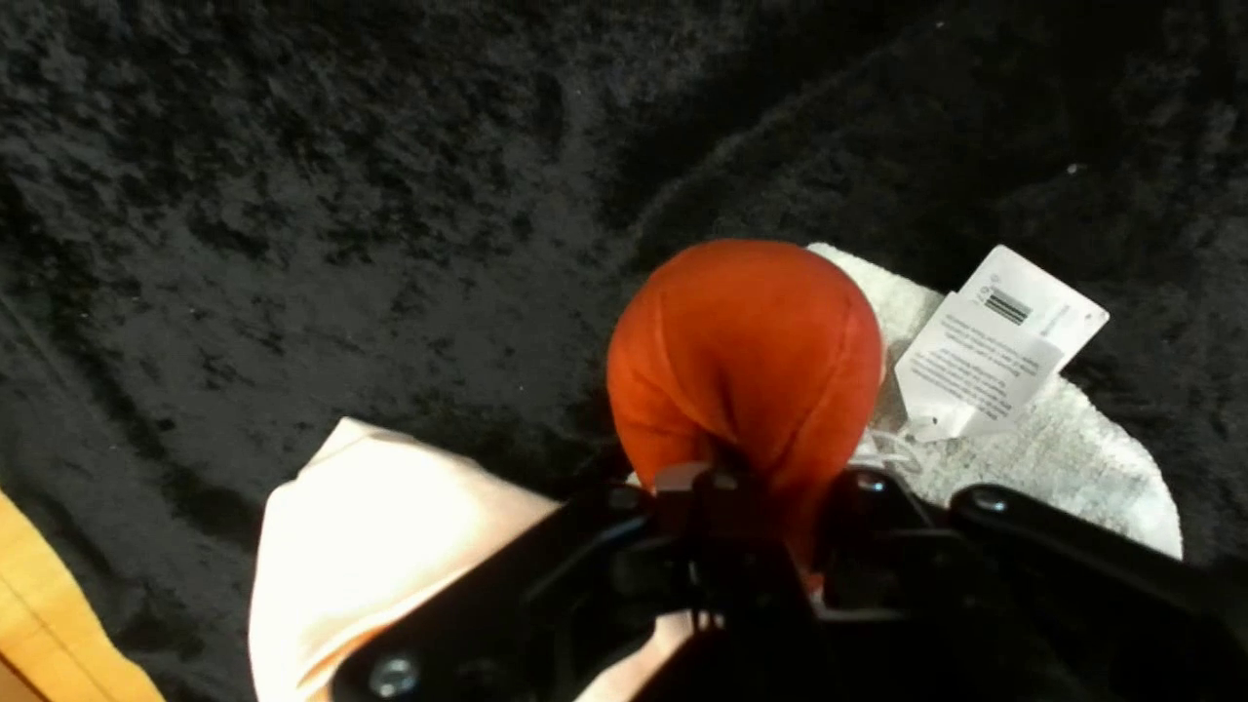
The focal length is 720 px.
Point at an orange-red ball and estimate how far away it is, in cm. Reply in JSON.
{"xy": [746, 340], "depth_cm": 14.4}
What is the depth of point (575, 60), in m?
0.196
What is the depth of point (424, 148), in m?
0.211
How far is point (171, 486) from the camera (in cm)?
27.3
